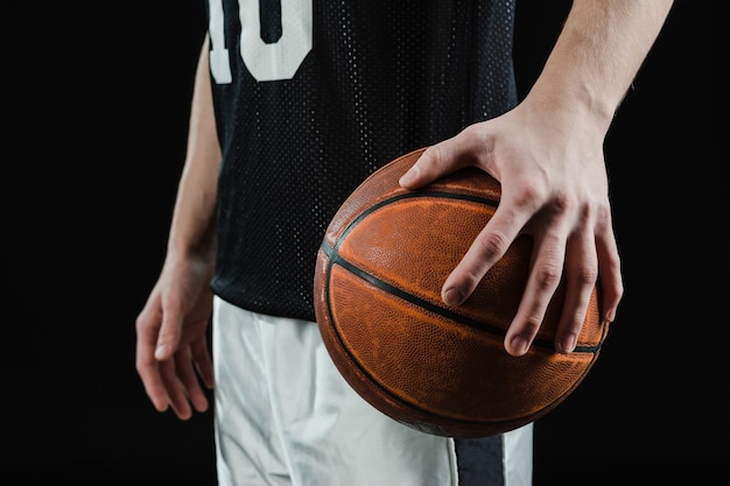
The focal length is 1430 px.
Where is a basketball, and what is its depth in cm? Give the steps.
Location: (416, 319)
Edge pixels: (344, 203), (533, 420)
Size in pixels = √((533 − 344)² + (420 − 203)²) = 288 px
Actual size ≈ 23.8 cm
Depth = focal length × actual size ÷ size in pixels = 1430 × 23.8 ÷ 288 = 118.2 cm
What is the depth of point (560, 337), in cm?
115.4
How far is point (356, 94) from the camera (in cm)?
136.9
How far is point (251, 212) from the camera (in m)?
1.500
